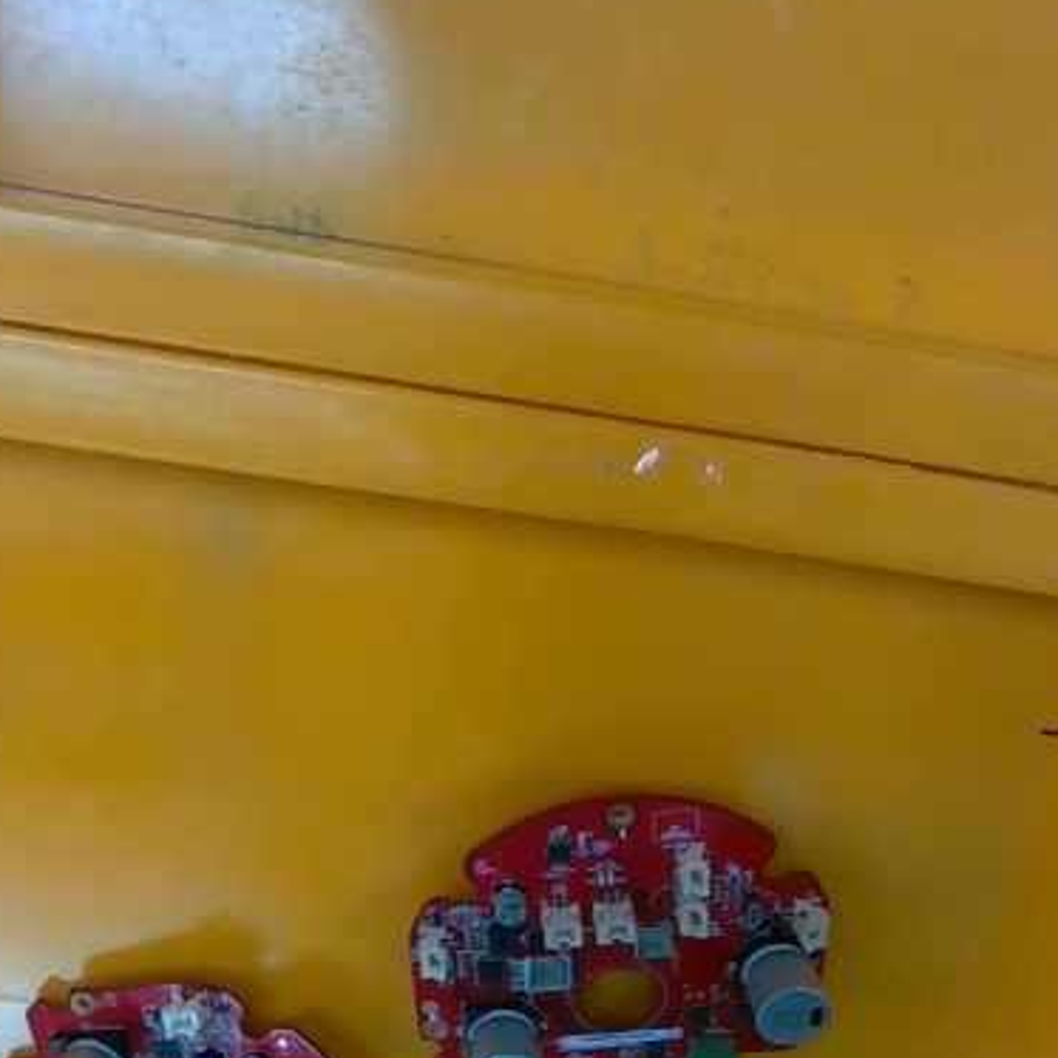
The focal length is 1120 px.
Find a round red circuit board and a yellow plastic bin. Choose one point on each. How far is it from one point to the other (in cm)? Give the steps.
Round red circuit board: at (679, 900), depth ≈ 23.5 cm
Yellow plastic bin: at (268, 370), depth ≈ 15.4 cm
Offset in the image plane ≈ 11.6 cm
Depth offset = 23.5 − 15.4 = 8.1 cm
Straight-line distance = √(offset in the image plane² + depth offset²) = √(11.6² + 8.1²) = 14.1 cm
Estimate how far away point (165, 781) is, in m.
0.241
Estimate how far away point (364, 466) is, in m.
0.158
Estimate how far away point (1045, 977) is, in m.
0.264
